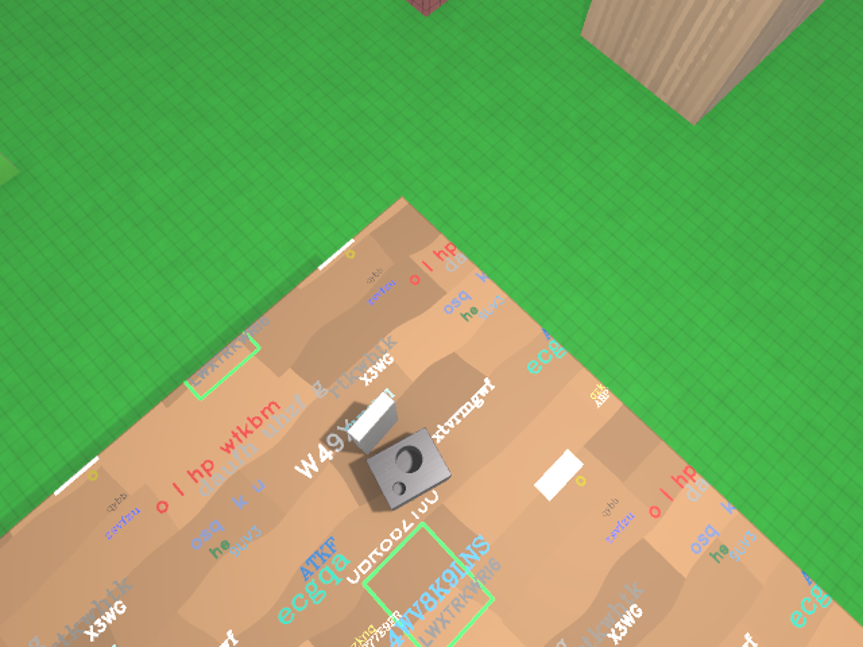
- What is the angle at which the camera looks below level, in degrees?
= 72
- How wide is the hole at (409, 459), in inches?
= 1
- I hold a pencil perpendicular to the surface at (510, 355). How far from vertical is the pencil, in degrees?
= 0
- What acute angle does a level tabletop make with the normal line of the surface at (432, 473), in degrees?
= 90
